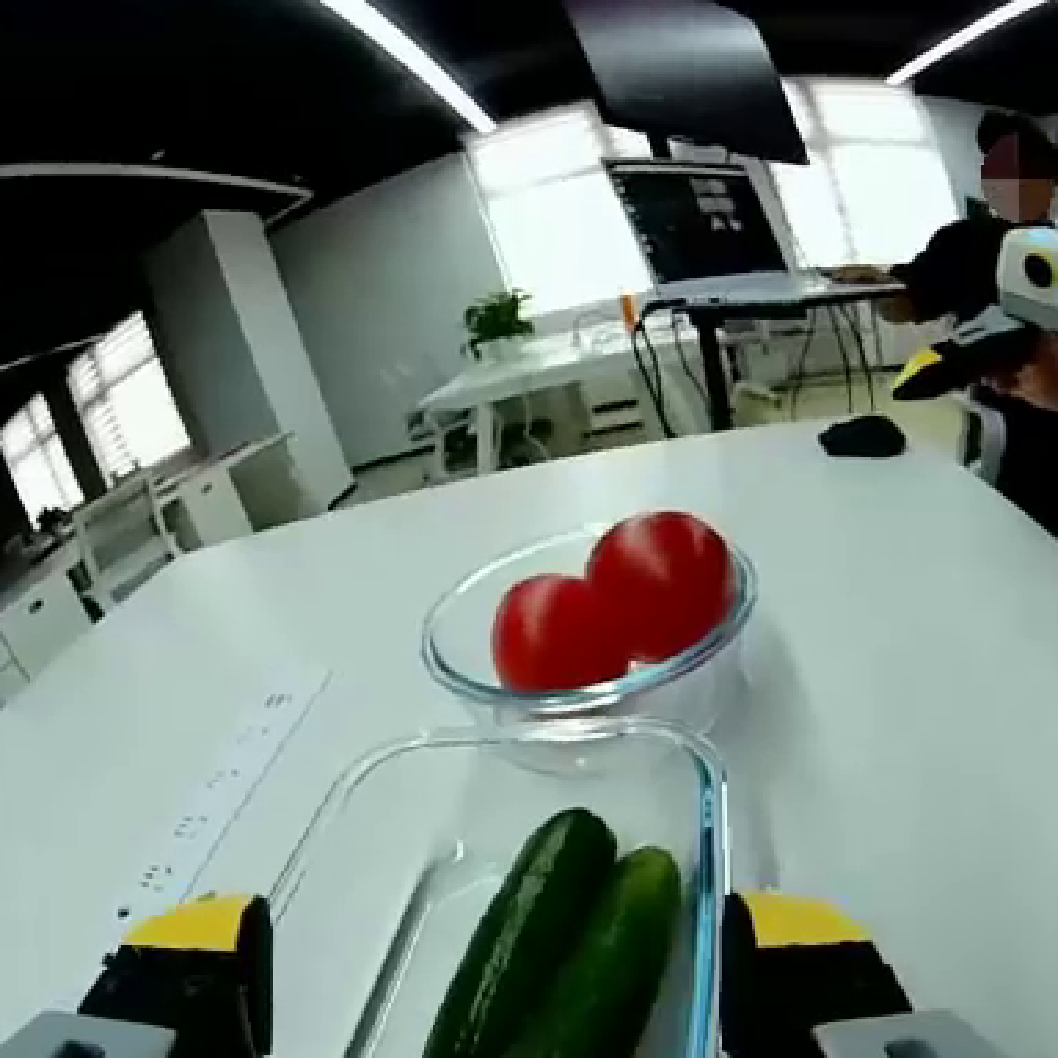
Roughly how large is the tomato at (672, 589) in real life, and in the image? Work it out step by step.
Actual size ≈ 5.6 cm
Opposite edges: (632, 519), (701, 638)
Apparent size = √((701 - 632)² + (638 - 519)²) = 138 px
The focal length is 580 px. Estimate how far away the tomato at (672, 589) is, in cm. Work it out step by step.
Depth = focal length · actual size / apparent size = 580 · 5.6 / 138 = 23.5 cm
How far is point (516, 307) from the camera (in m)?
2.499
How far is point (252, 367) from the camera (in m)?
3.454
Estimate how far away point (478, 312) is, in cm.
249.0
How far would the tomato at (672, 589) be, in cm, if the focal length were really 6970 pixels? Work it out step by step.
Depth = focal length · actual size / apparent size = 6970 · 5.6 / 138 = 282.8 cm
